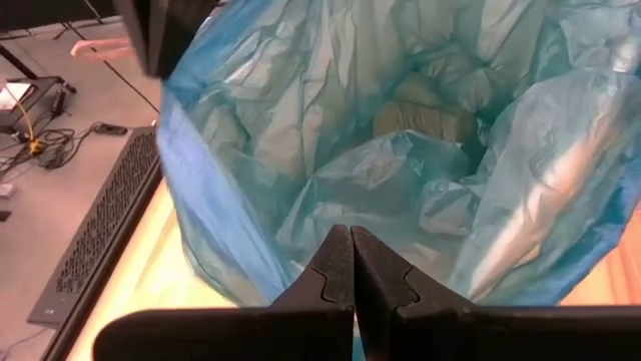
Give an estimate of the distance between the surface at (446, 289) and the surface at (61, 92). In m, please.

About 3.3 m, straight-line.

For the surface at (135, 100) and the surface at (18, 40), which is farther from the camera?

My answer is the surface at (18, 40).

Between the surface at (446, 289) and the surface at (81, 76), which is further from where the shot was taken?

Farther: the surface at (81, 76)

Depth check: is the surface at (69, 107) in front of the surface at (24, 196) from the camera's point of view?

nope

Please report the distance between the lens and the surface at (61, 92). In m, please.

2.5 m.

